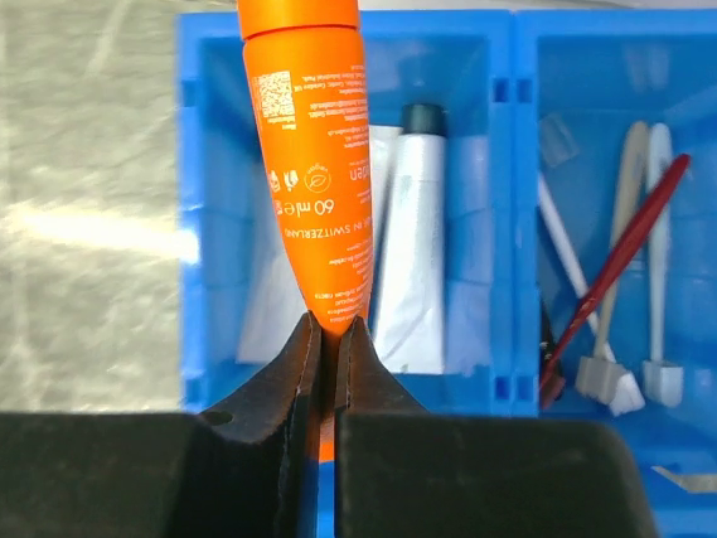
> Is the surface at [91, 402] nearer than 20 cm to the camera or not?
no
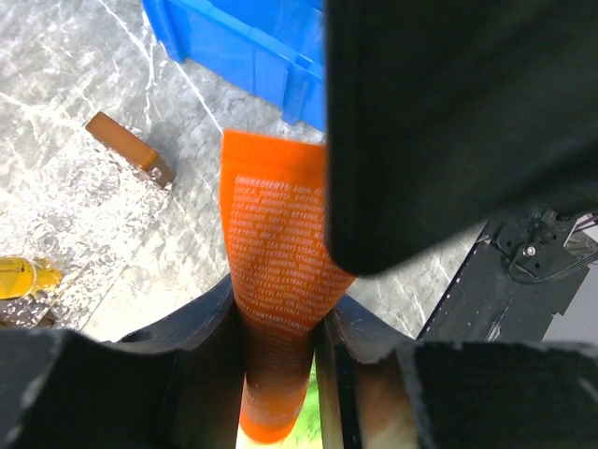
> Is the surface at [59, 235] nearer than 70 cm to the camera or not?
yes
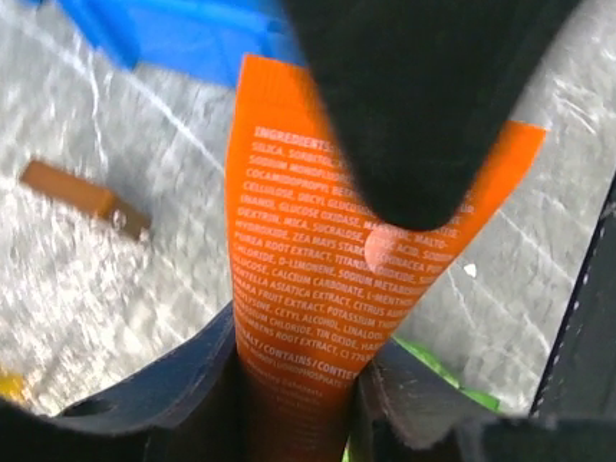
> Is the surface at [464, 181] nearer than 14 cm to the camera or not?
yes
